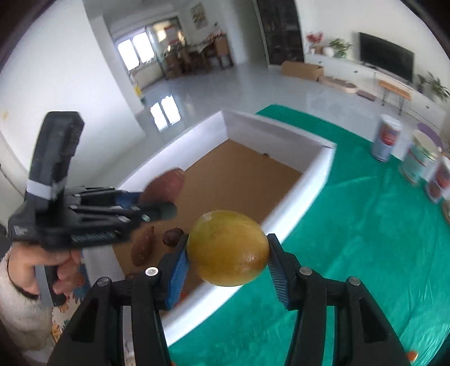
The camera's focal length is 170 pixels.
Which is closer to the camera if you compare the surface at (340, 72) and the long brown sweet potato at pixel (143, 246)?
long brown sweet potato at pixel (143, 246)
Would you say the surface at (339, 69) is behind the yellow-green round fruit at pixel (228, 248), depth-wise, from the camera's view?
Yes.
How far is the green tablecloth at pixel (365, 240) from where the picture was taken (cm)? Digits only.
23.7
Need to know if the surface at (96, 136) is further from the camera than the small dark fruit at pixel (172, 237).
Yes.
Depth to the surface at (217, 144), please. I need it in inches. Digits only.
18.4
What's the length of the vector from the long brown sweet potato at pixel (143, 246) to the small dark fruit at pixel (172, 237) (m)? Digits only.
0.067
